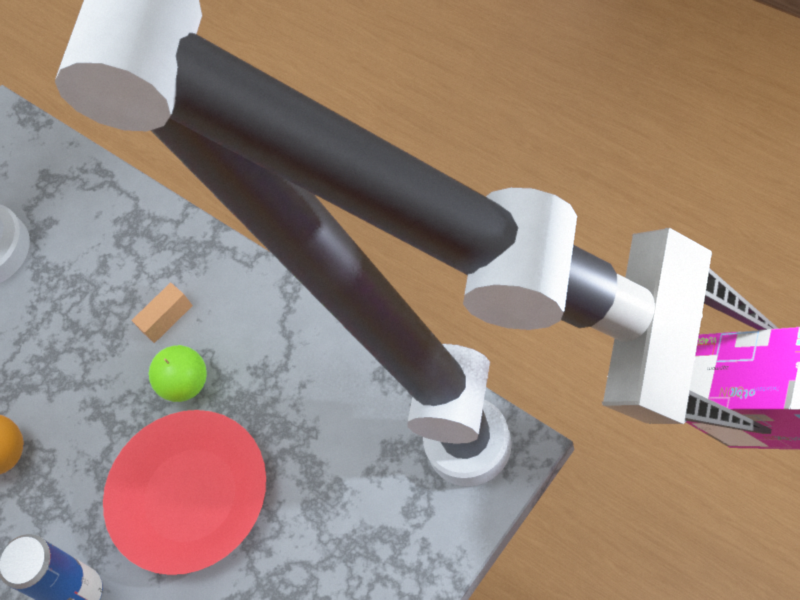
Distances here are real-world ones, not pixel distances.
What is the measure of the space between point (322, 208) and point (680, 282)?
26.9cm

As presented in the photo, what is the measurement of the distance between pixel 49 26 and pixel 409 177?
236.7 centimetres

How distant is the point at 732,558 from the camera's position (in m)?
2.020

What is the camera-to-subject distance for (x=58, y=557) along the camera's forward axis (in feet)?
3.811

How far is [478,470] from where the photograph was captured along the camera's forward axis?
1201 mm

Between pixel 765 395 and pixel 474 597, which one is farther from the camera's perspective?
pixel 474 597

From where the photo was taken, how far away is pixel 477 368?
1109mm

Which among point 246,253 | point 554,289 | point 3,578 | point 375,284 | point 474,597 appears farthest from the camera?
point 474,597

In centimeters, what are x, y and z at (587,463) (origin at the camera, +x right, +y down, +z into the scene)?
(33.6, 29.3, 214.2)

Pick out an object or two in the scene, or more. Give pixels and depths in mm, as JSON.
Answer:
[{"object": "can", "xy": [47, 571], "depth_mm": 1139}, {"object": "plate", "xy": [184, 492], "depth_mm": 1284}]

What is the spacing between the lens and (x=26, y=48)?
286.2 centimetres

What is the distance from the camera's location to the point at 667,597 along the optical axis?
6.600ft

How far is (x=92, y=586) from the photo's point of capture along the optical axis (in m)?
1.228

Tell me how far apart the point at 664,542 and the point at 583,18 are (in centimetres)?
116.1

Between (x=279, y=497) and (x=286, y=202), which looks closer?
(x=286, y=202)

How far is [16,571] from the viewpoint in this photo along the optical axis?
1138mm

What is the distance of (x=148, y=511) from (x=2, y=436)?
0.595 feet

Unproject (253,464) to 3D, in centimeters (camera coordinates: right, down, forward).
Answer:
(-15.6, 17.5, 126.9)
